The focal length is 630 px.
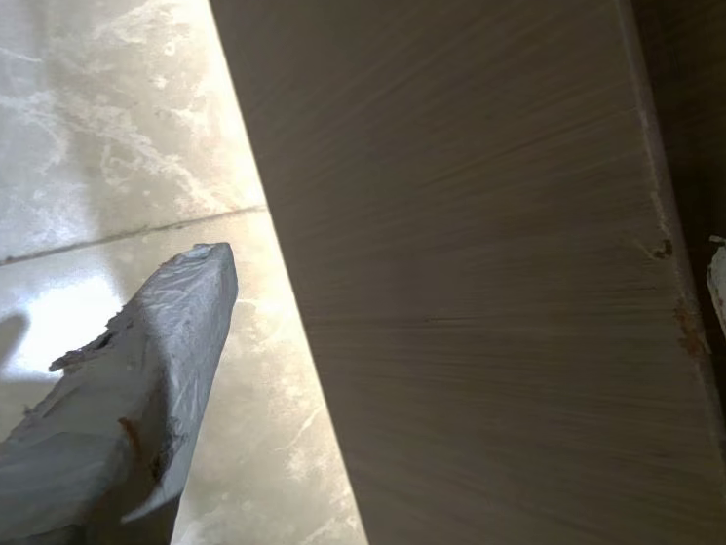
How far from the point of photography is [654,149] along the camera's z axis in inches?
5.84

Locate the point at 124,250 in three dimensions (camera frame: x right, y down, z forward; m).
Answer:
(-0.192, -0.017, 0.530)

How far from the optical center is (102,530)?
0.072 metres

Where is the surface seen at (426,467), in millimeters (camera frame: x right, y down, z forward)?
(30, 92, 290)

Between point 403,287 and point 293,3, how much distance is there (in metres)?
0.133

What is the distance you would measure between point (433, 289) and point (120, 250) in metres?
0.361

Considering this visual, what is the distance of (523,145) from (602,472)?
4.16 inches

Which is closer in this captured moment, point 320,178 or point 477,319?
point 477,319

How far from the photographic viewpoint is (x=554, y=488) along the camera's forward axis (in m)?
0.212

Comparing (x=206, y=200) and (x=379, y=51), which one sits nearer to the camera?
(x=379, y=51)

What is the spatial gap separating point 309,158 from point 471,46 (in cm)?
13.3

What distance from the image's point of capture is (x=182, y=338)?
0.096 m

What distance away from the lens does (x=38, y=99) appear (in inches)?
20.31

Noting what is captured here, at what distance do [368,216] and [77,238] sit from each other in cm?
33.0

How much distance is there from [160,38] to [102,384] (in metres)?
0.543

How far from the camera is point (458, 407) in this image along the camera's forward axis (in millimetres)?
252

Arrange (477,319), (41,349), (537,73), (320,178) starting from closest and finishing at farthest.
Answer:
(537,73)
(477,319)
(320,178)
(41,349)

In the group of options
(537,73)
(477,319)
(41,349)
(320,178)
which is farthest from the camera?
(41,349)

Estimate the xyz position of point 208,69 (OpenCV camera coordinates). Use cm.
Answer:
(-13.5, -17.9, 57.8)

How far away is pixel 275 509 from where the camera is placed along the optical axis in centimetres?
55.8

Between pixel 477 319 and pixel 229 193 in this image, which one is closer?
pixel 477 319

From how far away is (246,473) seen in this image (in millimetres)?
551

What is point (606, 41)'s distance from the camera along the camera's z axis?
15.1cm
